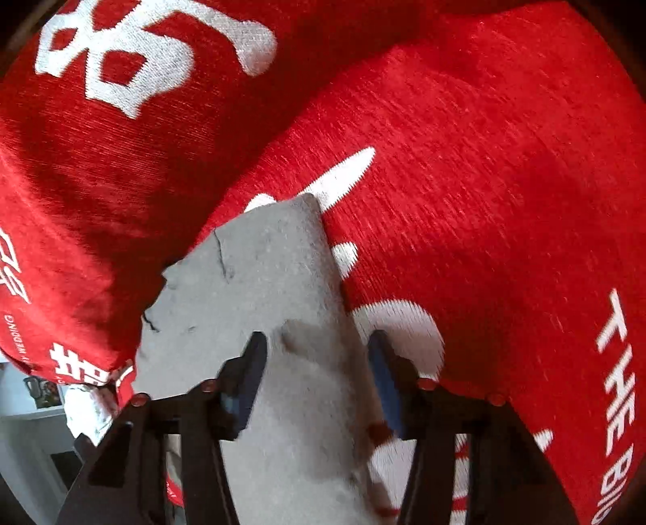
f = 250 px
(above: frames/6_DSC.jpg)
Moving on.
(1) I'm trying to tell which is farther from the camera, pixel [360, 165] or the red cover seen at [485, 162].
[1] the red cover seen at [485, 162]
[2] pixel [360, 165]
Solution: [2] pixel [360, 165]
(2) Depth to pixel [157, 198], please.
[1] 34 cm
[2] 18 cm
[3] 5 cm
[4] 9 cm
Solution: [2] 18 cm
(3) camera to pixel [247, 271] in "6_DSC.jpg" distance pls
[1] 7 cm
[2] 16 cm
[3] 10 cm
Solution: [2] 16 cm
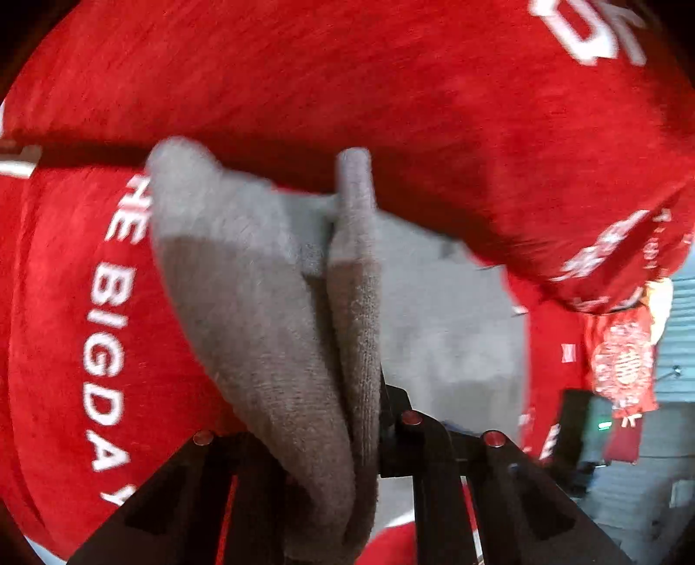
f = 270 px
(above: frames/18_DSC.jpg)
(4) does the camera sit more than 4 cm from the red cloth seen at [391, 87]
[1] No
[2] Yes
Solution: [2] Yes
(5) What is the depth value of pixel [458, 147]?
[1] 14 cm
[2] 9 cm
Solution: [1] 14 cm
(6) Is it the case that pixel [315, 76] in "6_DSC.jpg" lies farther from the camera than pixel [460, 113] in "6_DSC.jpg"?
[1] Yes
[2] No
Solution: [1] Yes
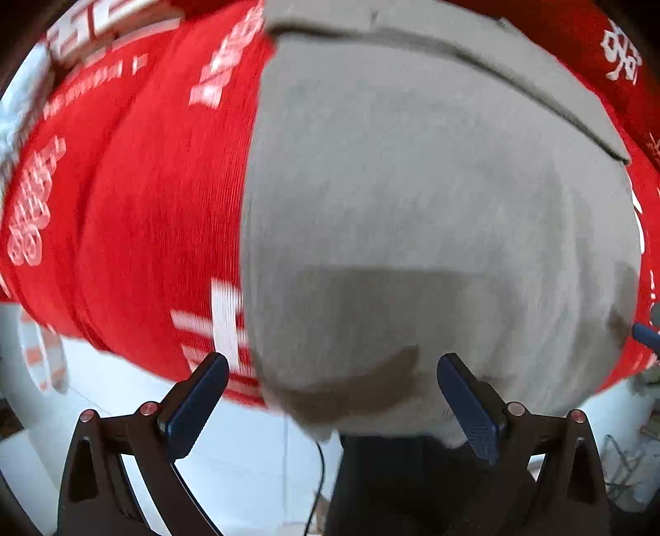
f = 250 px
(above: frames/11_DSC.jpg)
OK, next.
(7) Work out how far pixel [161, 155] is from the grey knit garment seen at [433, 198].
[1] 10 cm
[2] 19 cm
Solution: [2] 19 cm
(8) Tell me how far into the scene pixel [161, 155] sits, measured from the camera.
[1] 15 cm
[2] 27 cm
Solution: [1] 15 cm
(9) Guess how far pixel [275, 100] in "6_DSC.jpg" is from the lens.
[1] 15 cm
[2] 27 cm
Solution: [1] 15 cm
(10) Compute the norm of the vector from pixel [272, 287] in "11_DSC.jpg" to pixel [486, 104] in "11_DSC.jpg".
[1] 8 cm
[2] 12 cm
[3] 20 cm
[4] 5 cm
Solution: [3] 20 cm
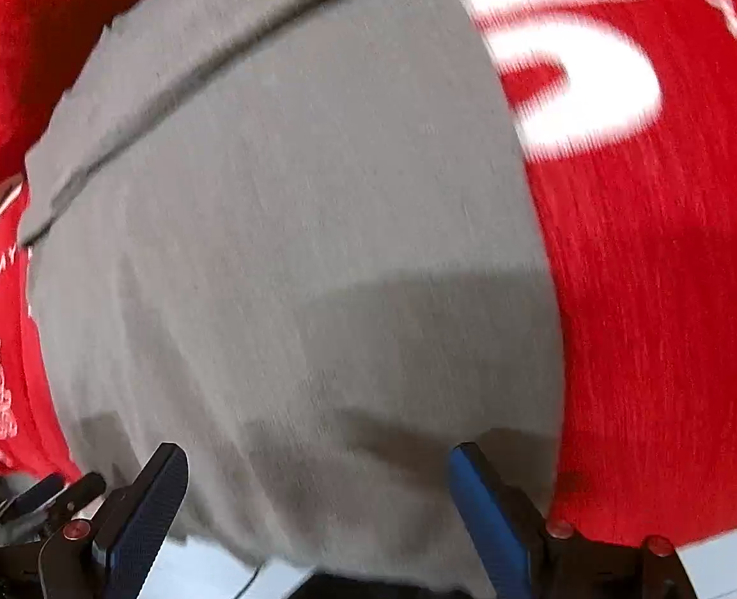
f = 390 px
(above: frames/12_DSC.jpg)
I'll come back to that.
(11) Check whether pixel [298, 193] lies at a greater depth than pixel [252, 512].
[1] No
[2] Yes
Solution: [1] No
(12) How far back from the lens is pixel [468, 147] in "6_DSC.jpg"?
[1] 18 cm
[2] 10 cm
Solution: [2] 10 cm
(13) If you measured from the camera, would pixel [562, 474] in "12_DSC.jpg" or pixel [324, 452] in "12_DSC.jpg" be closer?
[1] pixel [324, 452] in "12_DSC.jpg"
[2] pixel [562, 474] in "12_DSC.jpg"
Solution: [2] pixel [562, 474] in "12_DSC.jpg"
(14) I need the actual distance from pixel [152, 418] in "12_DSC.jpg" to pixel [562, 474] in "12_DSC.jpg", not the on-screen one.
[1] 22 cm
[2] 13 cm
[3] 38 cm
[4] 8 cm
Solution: [1] 22 cm
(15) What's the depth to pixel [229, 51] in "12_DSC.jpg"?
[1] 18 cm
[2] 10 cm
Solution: [1] 18 cm
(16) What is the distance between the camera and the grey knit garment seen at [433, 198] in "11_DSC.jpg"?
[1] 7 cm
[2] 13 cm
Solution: [2] 13 cm
